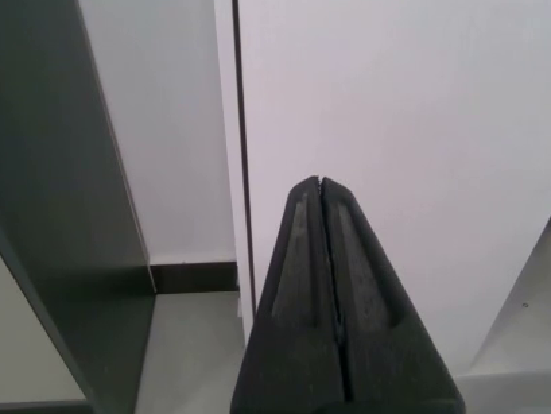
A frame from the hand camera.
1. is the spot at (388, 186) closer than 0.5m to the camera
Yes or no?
Yes
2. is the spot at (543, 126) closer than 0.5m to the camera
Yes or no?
Yes
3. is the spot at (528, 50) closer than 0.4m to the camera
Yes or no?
Yes
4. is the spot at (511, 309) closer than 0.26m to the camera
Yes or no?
No
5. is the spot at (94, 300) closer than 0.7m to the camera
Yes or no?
Yes
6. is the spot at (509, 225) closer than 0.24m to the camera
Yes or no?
No
